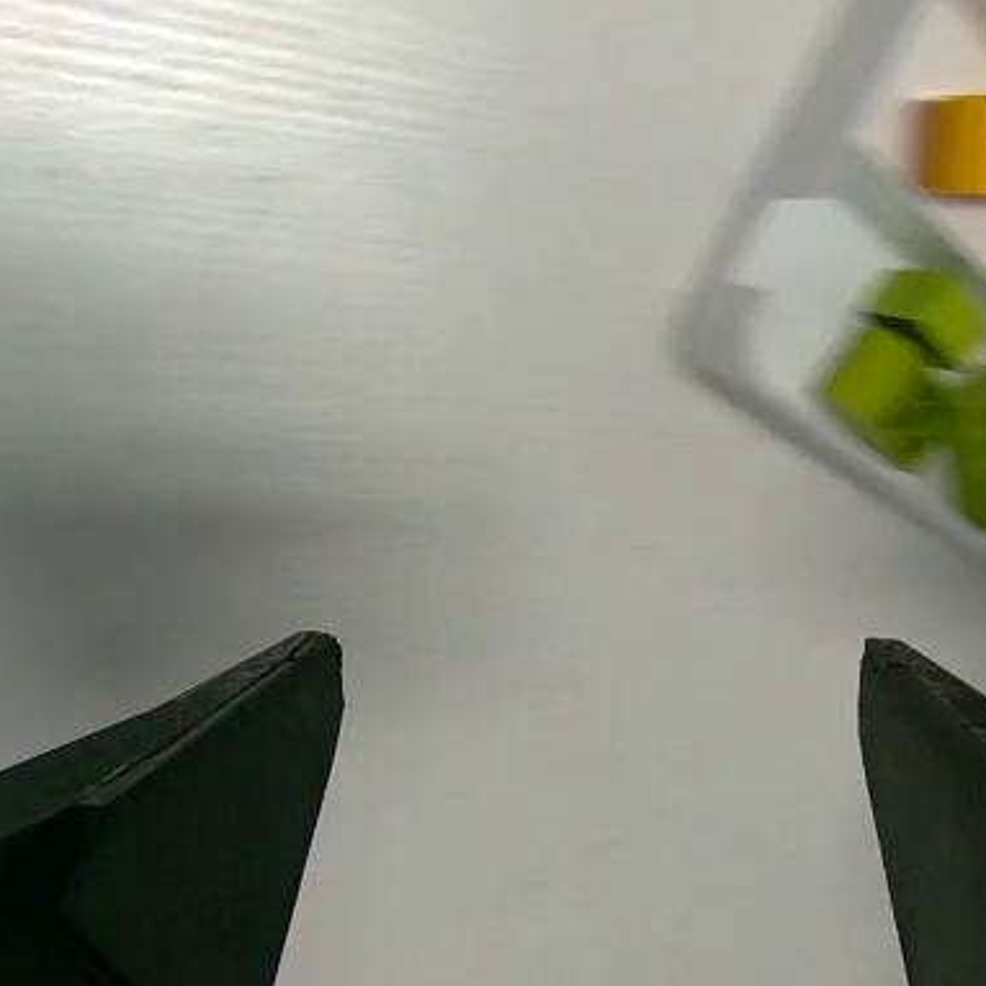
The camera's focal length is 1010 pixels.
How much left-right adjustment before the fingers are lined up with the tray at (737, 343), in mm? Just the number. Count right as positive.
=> +41
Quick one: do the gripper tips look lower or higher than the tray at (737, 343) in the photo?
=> lower
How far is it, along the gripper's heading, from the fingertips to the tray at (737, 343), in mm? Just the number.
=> 197
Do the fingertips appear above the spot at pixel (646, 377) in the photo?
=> no
